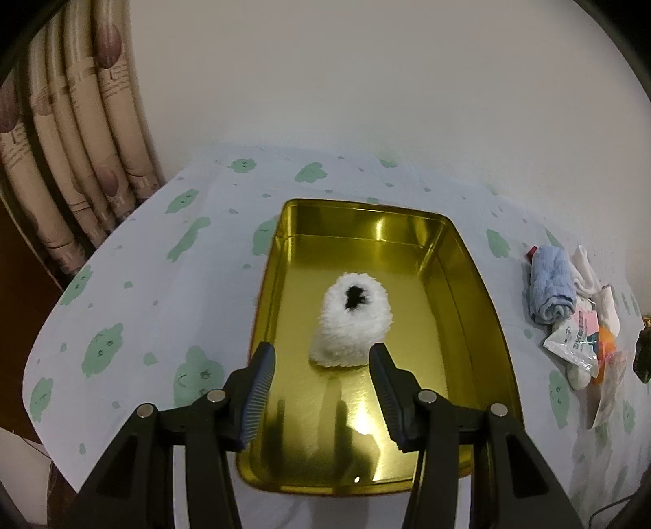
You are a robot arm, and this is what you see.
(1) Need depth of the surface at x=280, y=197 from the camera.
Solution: Its depth is about 0.297 metres.
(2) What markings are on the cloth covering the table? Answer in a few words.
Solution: Green blob-like shapes and small dots
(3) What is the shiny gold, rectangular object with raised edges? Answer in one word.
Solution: Tray
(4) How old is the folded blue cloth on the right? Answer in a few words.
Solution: Can't tell from the photo
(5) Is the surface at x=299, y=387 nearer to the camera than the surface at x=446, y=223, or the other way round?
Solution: The surface at x=299, y=387.
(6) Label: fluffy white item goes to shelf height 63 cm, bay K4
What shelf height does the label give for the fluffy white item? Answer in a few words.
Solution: 63 cm
